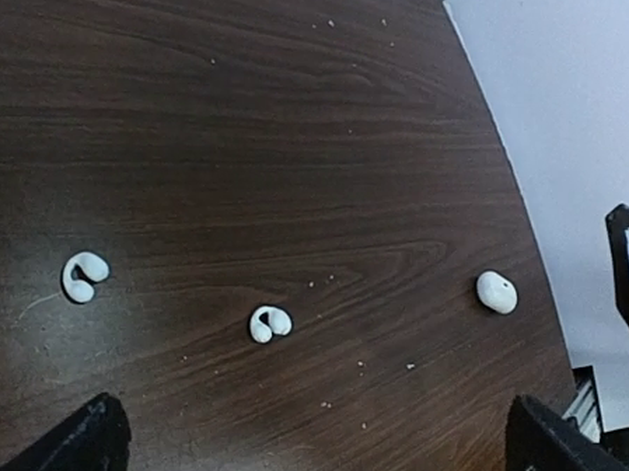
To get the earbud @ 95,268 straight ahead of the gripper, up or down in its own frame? The gripper should go down.
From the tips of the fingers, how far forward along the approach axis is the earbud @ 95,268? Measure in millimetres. 135 mm forward.
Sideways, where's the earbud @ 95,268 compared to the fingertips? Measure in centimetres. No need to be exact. For the earbud @ 95,268: 12 cm left.
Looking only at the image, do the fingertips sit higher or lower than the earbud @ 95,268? In the image, the fingertips appear lower than the earbud @ 95,268.
